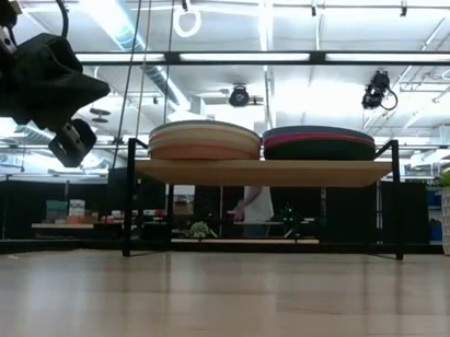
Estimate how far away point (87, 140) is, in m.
0.45
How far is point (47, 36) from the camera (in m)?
0.40
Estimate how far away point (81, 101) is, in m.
0.35
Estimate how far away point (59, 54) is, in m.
0.41
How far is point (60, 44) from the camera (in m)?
0.41
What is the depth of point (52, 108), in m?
0.35
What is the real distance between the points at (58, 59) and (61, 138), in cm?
8.9
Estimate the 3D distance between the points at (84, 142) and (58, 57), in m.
0.10
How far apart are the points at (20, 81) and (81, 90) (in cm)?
5.1
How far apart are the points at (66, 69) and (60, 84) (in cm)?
2.5
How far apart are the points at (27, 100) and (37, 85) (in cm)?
4.1
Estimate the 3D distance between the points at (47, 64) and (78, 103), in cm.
5.0
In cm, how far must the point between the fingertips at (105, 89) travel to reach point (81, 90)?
2.1
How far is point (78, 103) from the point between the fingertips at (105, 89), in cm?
3.1
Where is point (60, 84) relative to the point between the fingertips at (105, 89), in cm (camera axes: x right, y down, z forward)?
-3.6, 0.0, -1.5
